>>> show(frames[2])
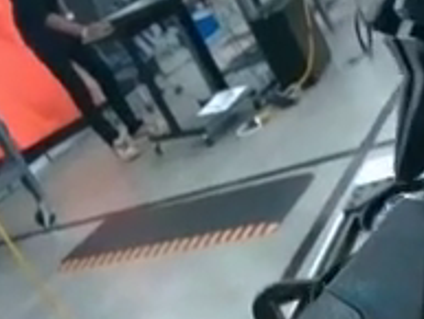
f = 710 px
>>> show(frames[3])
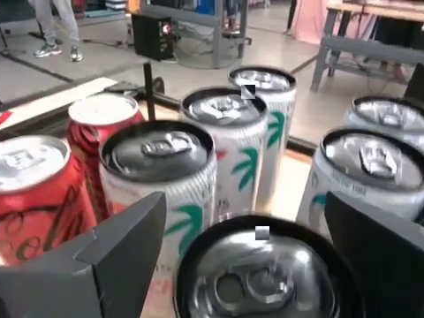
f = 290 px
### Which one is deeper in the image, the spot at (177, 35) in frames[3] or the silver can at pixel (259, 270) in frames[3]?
The spot at (177, 35) in frames[3] is deeper.

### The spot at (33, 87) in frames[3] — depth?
It's about 2.4 m away.

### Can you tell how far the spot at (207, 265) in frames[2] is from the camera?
About 3.1 m.

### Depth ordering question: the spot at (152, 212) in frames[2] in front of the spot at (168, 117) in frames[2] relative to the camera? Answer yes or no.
Yes

